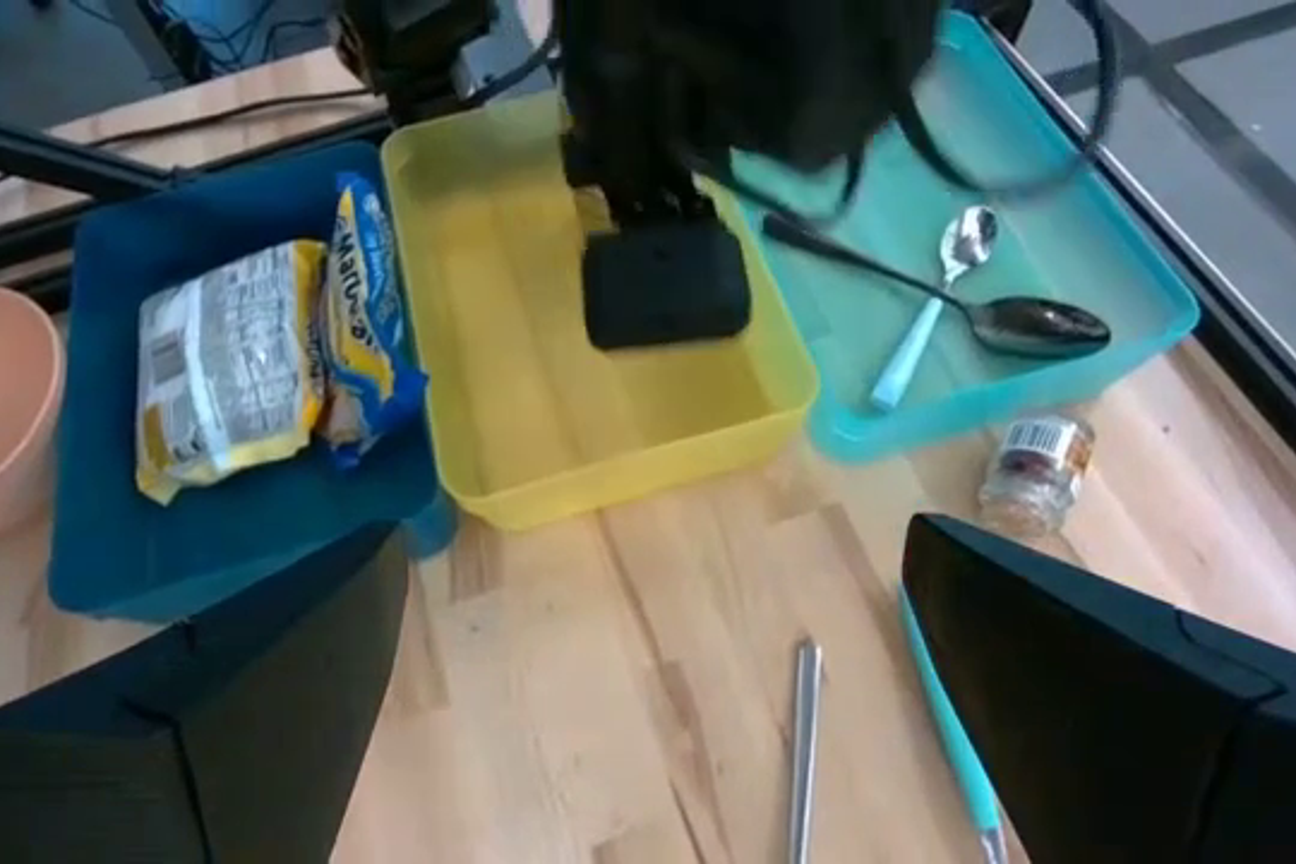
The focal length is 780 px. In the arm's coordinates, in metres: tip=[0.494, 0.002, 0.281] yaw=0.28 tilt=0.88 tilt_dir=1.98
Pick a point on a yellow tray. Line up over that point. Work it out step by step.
Yellow tray: at (560, 418)
Going straight down, the gripper lands at: (715, 771)
Offset right in the picture ≈ -0.076 m
Offset up in the picture ≈ 0.185 m
Picture right, in the arm's axes = (cos(yaw), sin(yaw)) = (cos(0.28), sin(0.28)) = (0.961, 0.276)
Picture up, in the arm's axes = (-sin(yaw), cos(yaw)) = (-0.276, 0.961)
Move = offset right × picture right + offset up × picture up = -0.076 × (0.961, 0.276) + 0.185 × (-0.276, 0.961) = (-0.124, 0.157) m
Target = tip + move = (0.494, 0.002) + (-0.124, 0.157) = (0.370, 0.159) m
Distance to move = √((-0.124)² + 0.157²) = 0.200 m
Lined up before the move (within 0.02 m)? 0.200 ≥ 0.02, so no
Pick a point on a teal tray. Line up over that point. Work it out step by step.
Teal tray: at (1086, 241)
Going straight down, the gripper lands at: (715, 771)
Offset right in the picture ≈ 0.225 m
Offset up in the picture ≈ 0.270 m
Picture right, in the arm's axes = (cos(yaw), sin(yaw)) = (cos(0.28), sin(0.28)) = (0.961, 0.276)
Picture up, in the arm's axes = (-sin(yaw), cos(yaw)) = (-0.276, 0.961)
Move = offset right × picture right + offset up × picture up = 0.225 × (0.961, 0.276) + 0.270 × (-0.276, 0.961) = (0.142, 0.322) m
Target = tip + move = (0.494, 0.002) + (0.142, 0.322) = (0.636, 0.324) m
Distance to move = √(0.142² + 0.322²) = 0.352 m
Lined up before the move (within 0.02 m)? 0.352 ≥ 0.02, so no
